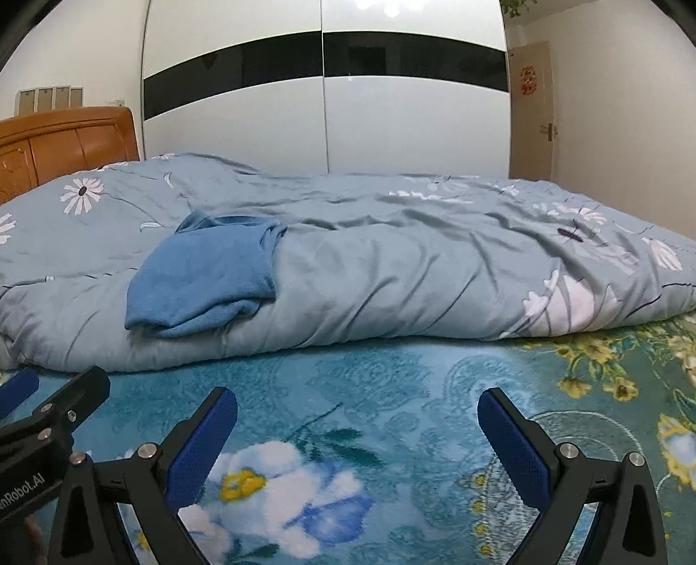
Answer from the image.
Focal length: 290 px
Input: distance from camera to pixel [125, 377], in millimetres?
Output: 211 mm.
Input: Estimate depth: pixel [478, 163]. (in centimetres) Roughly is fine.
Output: 139 cm.
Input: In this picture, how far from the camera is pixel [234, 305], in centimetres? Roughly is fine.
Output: 23 cm.
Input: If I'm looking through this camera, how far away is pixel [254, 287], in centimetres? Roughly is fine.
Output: 23 cm.
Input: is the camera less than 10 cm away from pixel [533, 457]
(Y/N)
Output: Y.
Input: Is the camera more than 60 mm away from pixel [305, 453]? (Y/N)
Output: Y.
